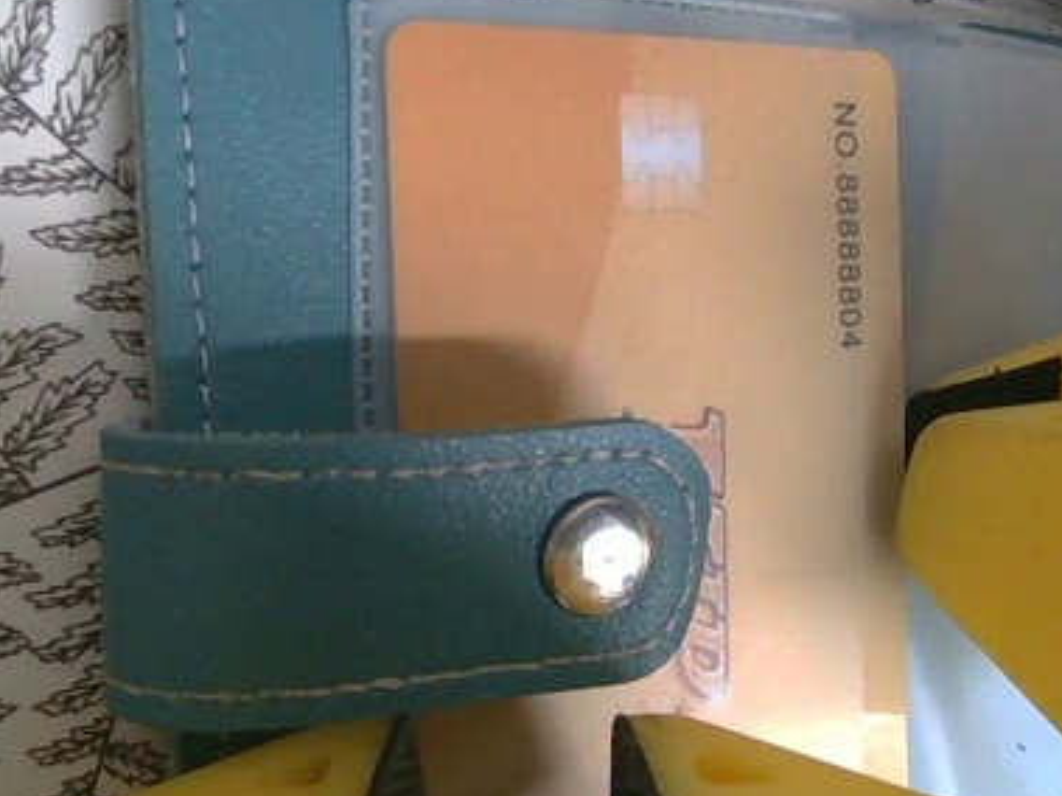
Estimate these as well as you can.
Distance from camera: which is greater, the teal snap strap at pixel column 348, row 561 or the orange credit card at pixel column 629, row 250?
the orange credit card

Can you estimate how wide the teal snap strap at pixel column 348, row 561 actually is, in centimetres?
approximately 2.0 cm

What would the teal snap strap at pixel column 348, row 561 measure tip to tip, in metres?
approximately 0.046 m

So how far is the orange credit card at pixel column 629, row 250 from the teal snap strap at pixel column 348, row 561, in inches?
approximately 1.6 in

